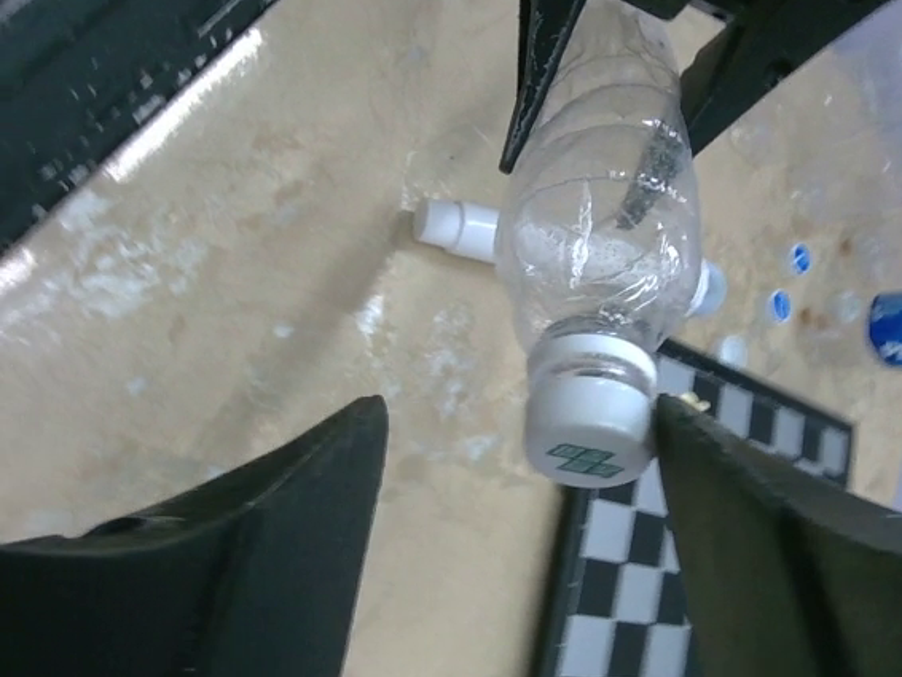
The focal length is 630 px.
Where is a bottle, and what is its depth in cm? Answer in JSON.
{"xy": [600, 270], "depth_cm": 15.2}
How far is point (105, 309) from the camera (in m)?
0.279
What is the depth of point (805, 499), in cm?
8.5
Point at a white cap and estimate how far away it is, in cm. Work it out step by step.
Position in the image: (458, 226)
Edges: (450, 252), (461, 202)
Span in pixels = √((461 − 450)² + (252 − 202)²) = 51 px
Actual span ≈ 2.9 cm
Depth = focal length × actual span / span in pixels = 630 × 2.9 / 51 = 35.8 cm
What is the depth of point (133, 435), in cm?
28.1
